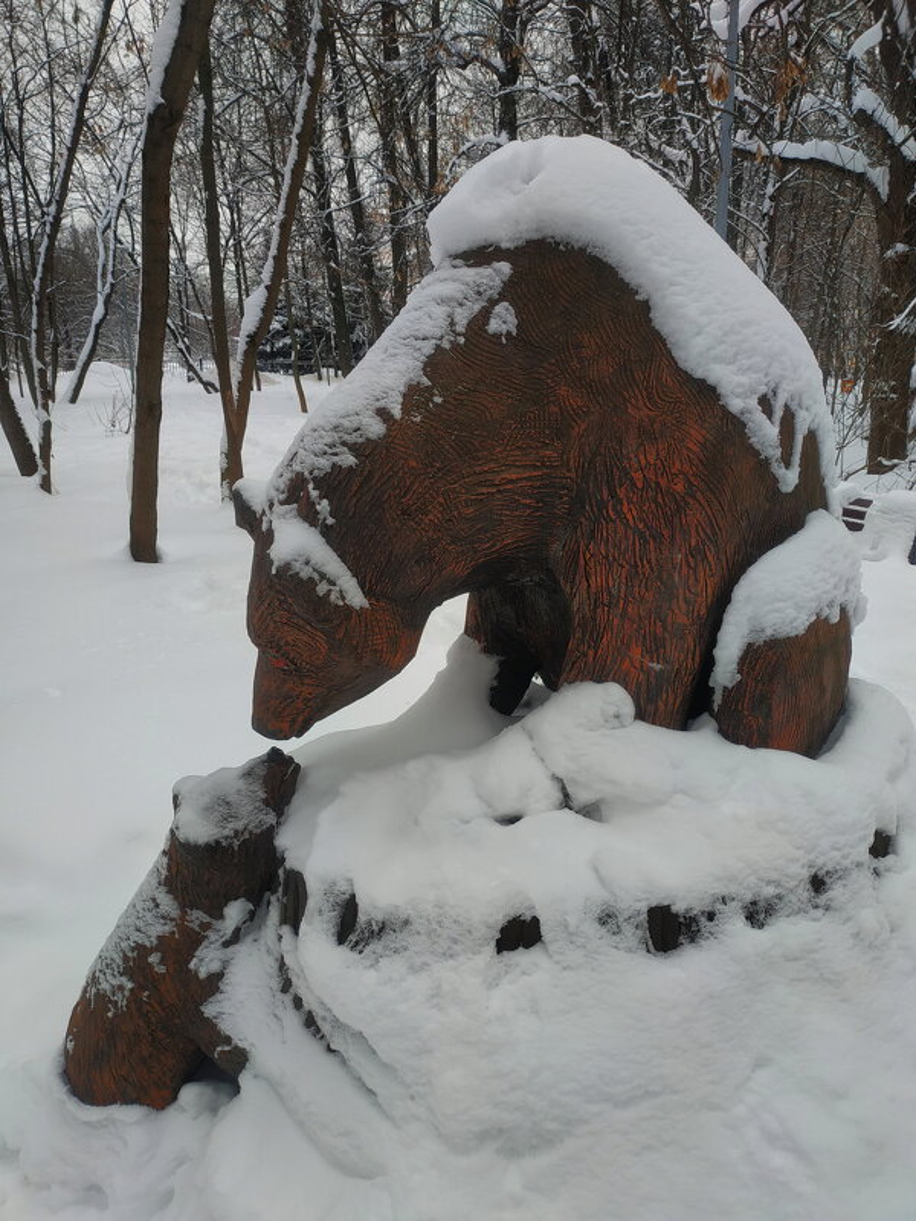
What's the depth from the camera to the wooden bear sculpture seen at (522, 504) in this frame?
roughly 5.4 ft
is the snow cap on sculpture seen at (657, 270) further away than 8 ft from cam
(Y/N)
N
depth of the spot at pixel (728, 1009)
roughly 4.7 ft
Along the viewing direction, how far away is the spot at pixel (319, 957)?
roughly 5.0 ft
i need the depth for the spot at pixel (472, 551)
roughly 5.4 ft
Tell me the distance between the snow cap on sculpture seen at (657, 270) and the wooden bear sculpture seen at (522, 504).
roughly 1.4 ft
